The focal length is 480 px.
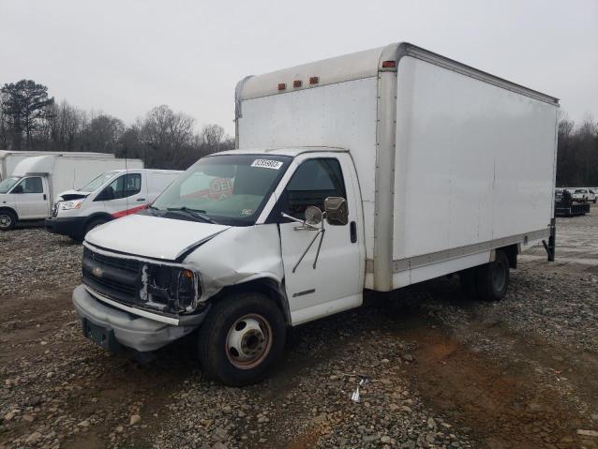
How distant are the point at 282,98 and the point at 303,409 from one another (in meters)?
3.54

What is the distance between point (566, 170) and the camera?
214ft

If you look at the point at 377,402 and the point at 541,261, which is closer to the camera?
the point at 377,402

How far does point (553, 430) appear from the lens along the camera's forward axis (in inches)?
147

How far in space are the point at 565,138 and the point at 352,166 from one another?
77.9 meters

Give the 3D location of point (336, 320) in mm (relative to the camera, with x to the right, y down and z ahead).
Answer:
(476, 1201, 6056)

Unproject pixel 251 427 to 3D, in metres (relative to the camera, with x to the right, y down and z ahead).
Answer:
(-0.36, 1.55, 3.66)

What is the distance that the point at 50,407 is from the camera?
3882 mm

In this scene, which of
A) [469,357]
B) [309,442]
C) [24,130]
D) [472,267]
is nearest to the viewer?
[309,442]

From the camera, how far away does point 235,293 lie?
406 cm

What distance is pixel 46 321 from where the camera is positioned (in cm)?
614

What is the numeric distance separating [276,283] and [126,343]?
1332 mm

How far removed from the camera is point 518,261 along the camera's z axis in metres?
11.4

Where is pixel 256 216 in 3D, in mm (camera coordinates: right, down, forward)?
(-375, -74, 4238)

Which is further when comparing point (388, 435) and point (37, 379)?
point (37, 379)

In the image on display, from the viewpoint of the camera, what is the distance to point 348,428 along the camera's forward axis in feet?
12.1

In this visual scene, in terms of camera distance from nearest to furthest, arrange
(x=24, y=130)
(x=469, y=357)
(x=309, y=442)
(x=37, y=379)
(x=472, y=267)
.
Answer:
(x=309, y=442)
(x=37, y=379)
(x=469, y=357)
(x=472, y=267)
(x=24, y=130)

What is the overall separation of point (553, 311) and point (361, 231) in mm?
3701

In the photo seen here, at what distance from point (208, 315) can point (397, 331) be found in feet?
9.04

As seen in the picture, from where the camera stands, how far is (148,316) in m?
3.82

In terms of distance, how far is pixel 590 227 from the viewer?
21798mm

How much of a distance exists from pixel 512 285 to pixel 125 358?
22.3ft

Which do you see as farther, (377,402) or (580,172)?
(580,172)
